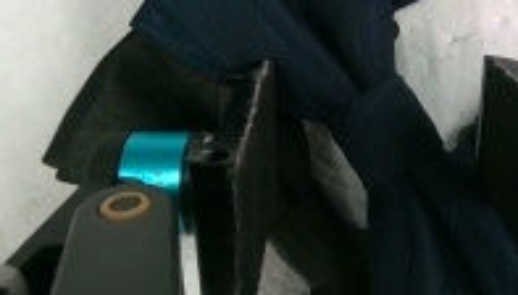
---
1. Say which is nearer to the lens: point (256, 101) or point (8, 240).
point (256, 101)
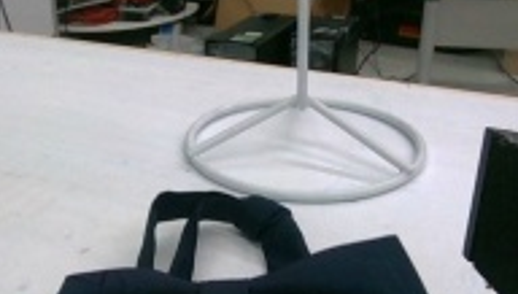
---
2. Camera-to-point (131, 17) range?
~112.8in
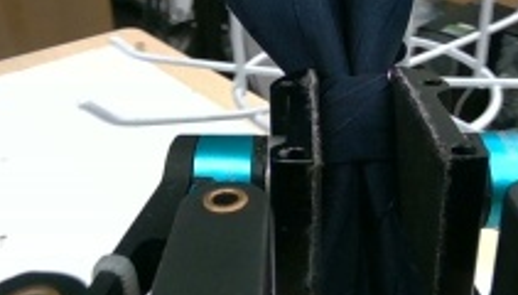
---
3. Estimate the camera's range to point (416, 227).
~3.5in
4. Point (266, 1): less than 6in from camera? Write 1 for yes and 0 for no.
1
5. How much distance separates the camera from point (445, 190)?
~3.0in
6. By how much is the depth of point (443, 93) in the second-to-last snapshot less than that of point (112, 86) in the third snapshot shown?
8.2in
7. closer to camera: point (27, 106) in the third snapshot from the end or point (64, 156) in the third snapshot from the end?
point (64, 156) in the third snapshot from the end
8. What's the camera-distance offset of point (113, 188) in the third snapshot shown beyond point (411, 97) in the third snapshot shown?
~15.4in
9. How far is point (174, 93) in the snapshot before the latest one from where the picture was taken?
~17.3in
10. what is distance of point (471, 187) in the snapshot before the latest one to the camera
~12.3in
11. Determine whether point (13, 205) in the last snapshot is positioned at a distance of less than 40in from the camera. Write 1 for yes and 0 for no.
1
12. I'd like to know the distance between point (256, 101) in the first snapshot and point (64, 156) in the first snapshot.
~1.3in
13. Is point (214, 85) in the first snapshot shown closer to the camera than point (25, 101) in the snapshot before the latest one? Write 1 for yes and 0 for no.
1
